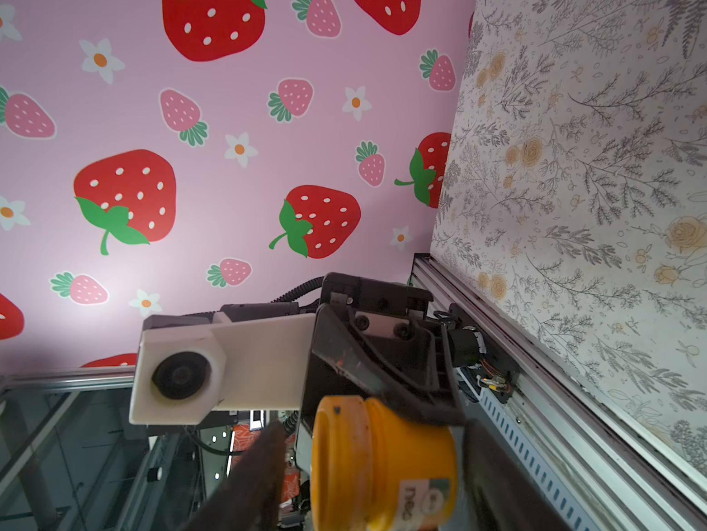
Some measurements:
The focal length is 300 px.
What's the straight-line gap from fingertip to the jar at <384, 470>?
About 0.5 inches straight-line.

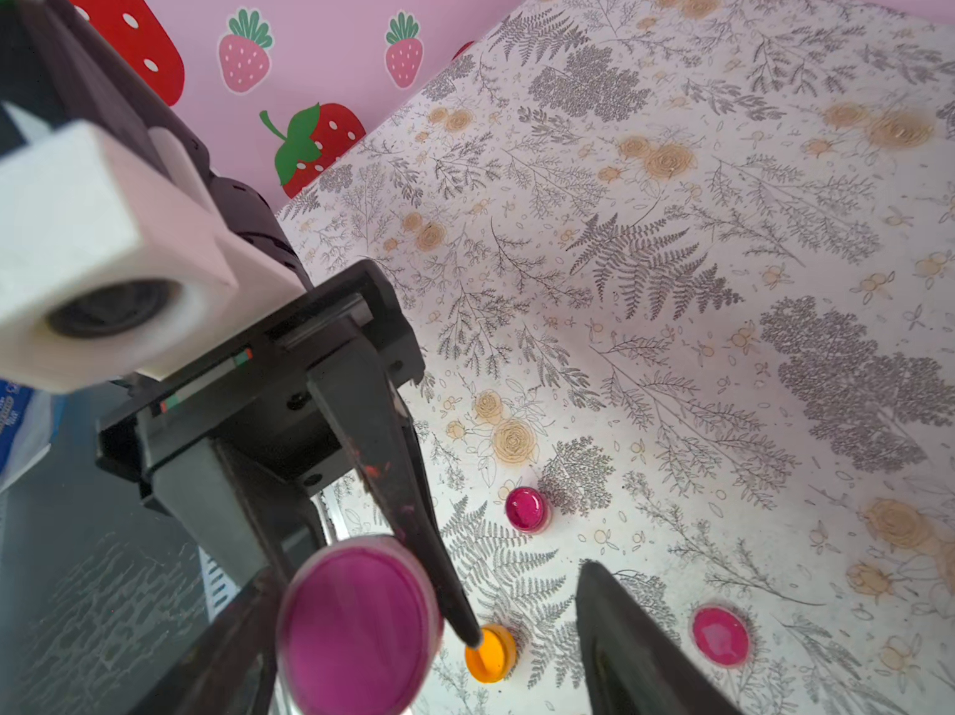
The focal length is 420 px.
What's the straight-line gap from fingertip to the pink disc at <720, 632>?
About 11.3 inches straight-line.

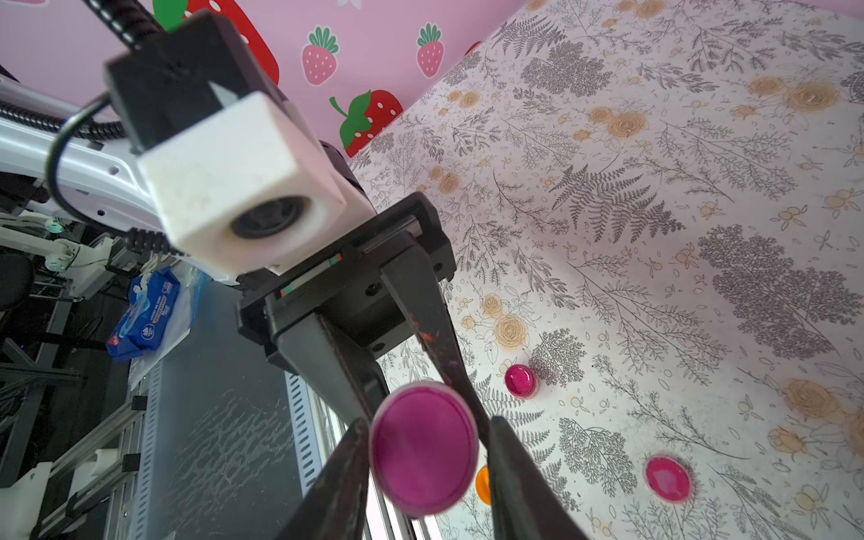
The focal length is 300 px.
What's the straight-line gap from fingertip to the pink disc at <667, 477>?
About 11.7 inches straight-line.

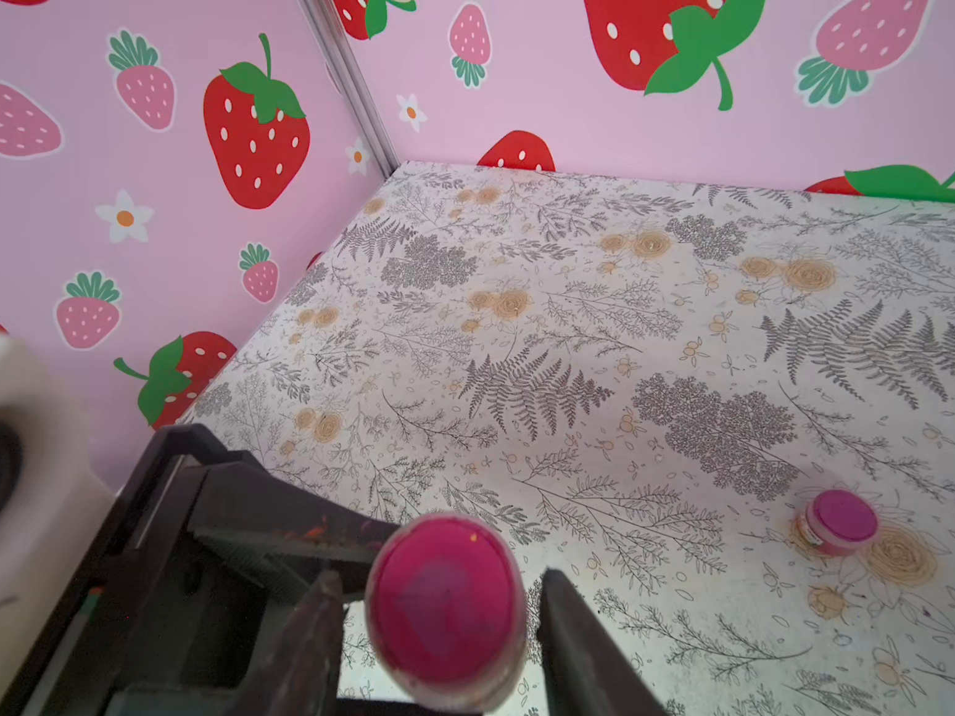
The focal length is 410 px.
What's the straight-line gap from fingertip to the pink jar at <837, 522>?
About 12.5 inches straight-line.

